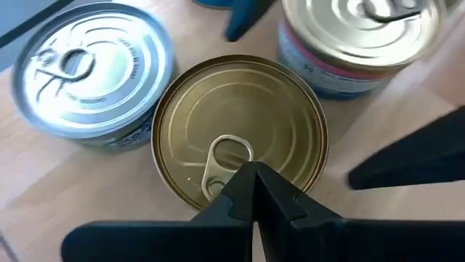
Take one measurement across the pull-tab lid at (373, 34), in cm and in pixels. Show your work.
Physical span ≈ 8.1 cm
Edge pixels: (298, 34), (437, 34)
Apparent span = 437 − 298 = 139 px
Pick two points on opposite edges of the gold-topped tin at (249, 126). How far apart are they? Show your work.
Physical span ≈ 8.3 cm
Edge pixels: (151, 143), (323, 114)
Apparent span = √((323 − 151)² + (143 − 114)²) = 174 px
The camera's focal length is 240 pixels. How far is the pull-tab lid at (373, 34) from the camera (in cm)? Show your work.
Distance = focal length × physical span / apparent span = 240 × 8.1 / 139 = 14.0 cm
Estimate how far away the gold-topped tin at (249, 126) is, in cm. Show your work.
Distance = focal length × physical span / apparent span = 240 × 8.3 / 174 = 11.4 cm
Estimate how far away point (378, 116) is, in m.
0.172
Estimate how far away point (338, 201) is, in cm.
15.7
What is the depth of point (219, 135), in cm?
11.1
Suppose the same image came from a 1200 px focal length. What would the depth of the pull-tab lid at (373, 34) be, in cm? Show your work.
Distance = focal length × physical span / apparent span = 1200 × 8.1 / 139 = 69.9 cm
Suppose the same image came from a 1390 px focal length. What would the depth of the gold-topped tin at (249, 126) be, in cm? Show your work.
Distance = focal length × physical span / apparent span = 1390 × 8.3 / 174 = 66.3 cm
